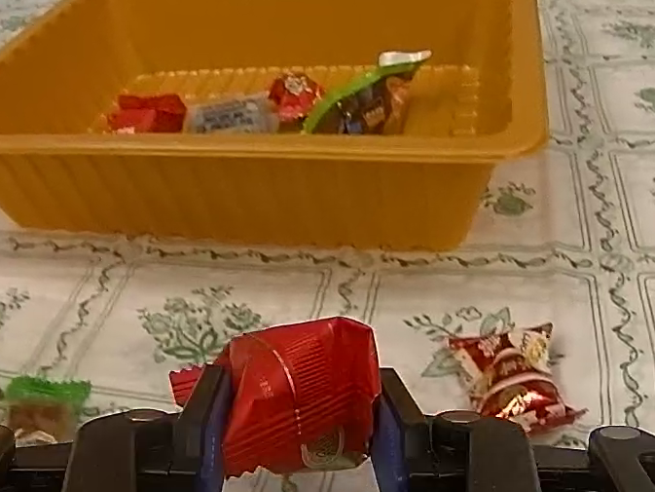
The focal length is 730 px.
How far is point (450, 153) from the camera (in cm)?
22.5
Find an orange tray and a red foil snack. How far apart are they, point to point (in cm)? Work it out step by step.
Orange tray: pixel (205, 30), depth ≈ 43.7 cm
Red foil snack: pixel (303, 382), depth ≈ 12.5 cm
Gap in the image plane ≈ 15.2 cm
Depth gap = 43.7 - 12.5 = 31.2 cm
Total distance = √(gap in the image plane² + depth gap²) = √(15.2² + 31.2²) = 34.7 cm
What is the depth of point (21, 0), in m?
0.671
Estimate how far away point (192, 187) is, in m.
0.278
